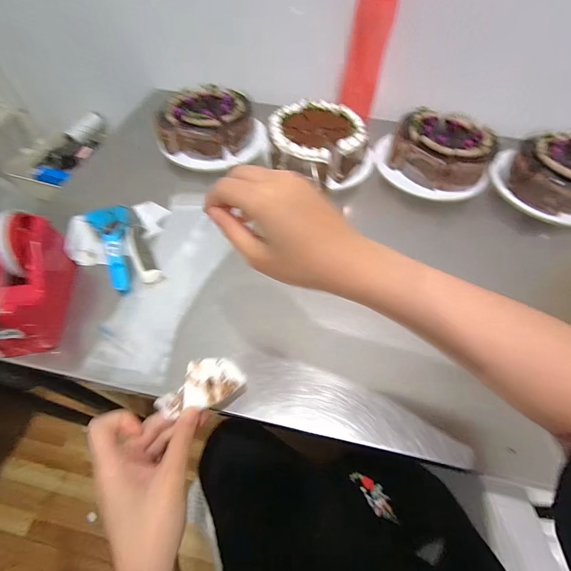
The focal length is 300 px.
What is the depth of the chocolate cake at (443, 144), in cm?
55.6
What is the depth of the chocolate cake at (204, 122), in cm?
58.4
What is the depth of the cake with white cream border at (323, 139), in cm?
55.8
